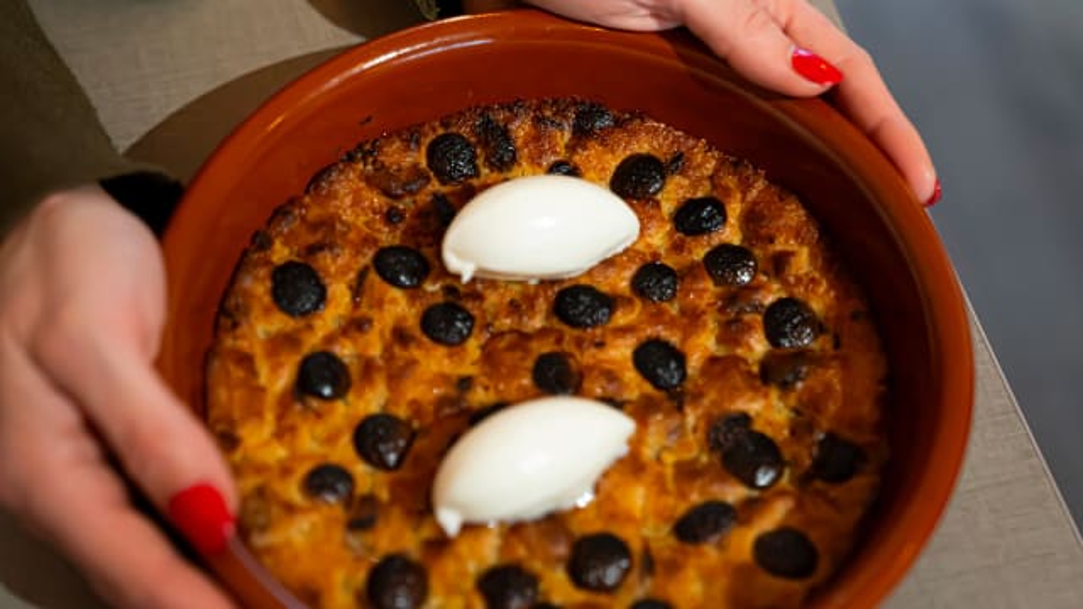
object length the vanilla ice cream scoop at 528,460: 59 mm
